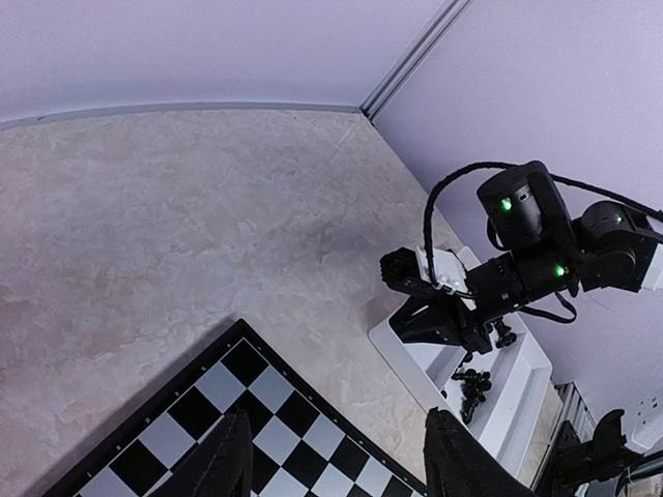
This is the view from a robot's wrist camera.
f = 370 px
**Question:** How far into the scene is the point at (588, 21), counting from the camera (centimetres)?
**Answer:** 43.1

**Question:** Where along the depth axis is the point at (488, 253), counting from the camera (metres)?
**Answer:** 0.690

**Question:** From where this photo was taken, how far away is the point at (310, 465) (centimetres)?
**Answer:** 26.8

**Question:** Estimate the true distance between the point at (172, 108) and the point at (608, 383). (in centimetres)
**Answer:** 92.1

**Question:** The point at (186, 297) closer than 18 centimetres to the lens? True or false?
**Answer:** False

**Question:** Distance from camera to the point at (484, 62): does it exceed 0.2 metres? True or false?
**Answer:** True

